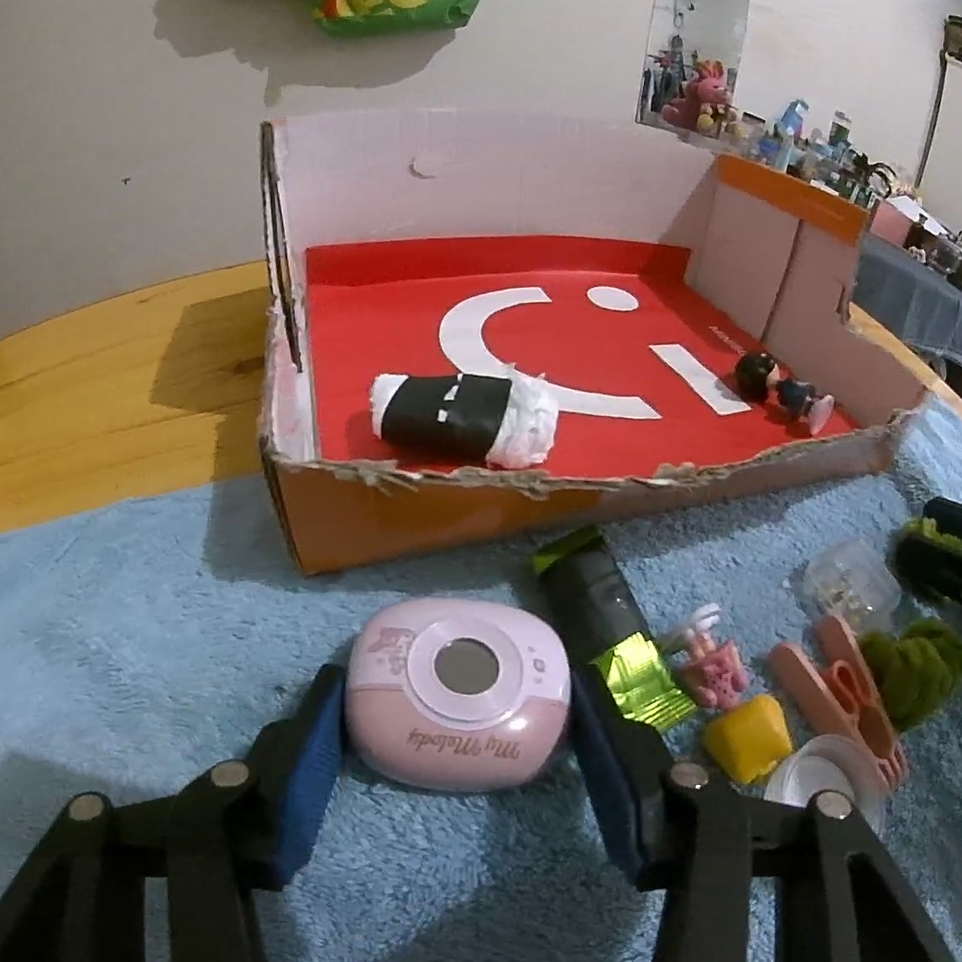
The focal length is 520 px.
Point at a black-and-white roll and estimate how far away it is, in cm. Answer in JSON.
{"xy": [464, 416], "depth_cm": 15.4}
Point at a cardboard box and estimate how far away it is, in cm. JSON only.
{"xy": [772, 246], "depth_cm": 22.9}
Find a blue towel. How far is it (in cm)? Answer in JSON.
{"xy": [119, 647], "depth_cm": 12.5}
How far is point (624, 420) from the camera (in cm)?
19.5
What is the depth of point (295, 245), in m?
0.237
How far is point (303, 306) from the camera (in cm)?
23.9
